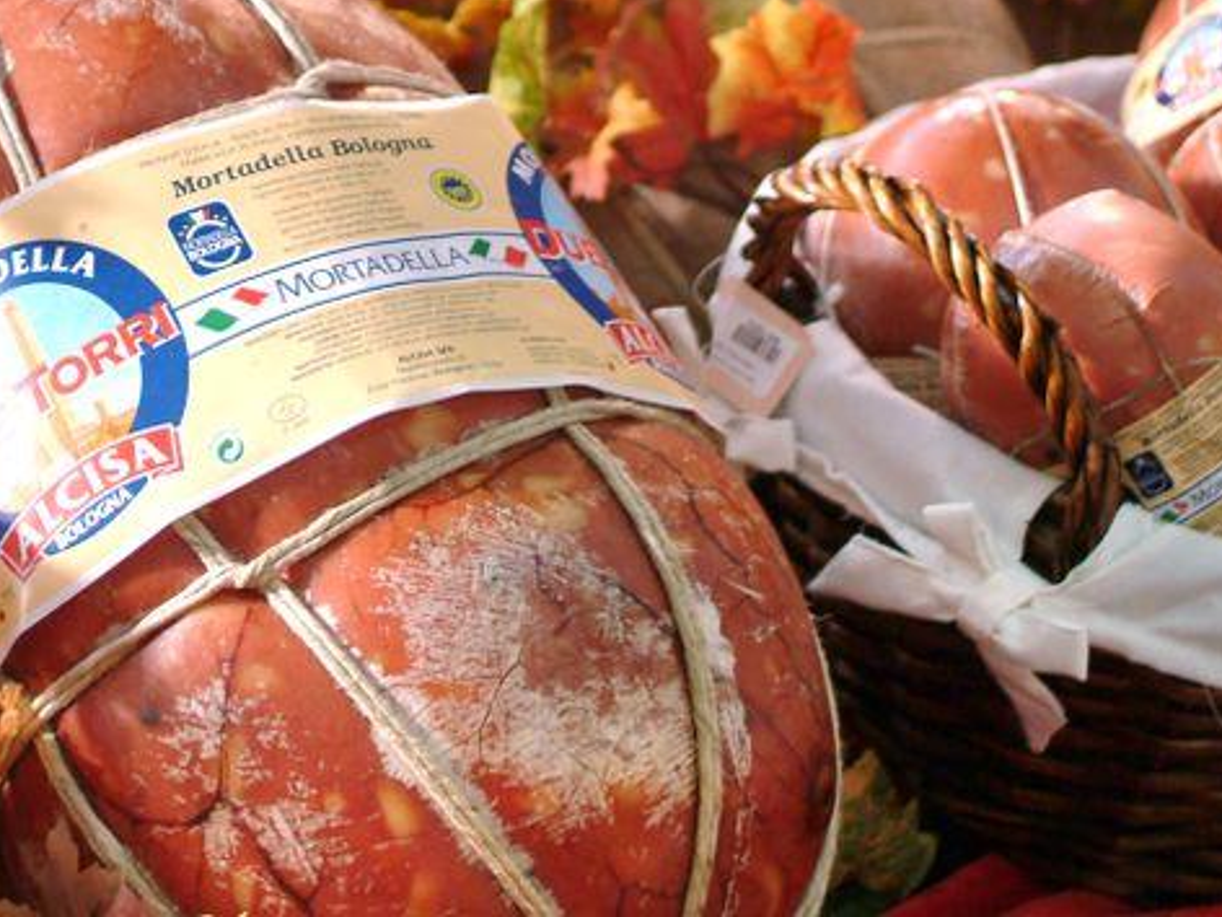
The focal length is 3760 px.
**Question:** how far away is the white ribbon bow @ (x=969, y=607) from the mortadella label @ (x=182, y=356)
Answer in metres. Roughly is fine. Leave out the unit.
**Answer:** 0.4

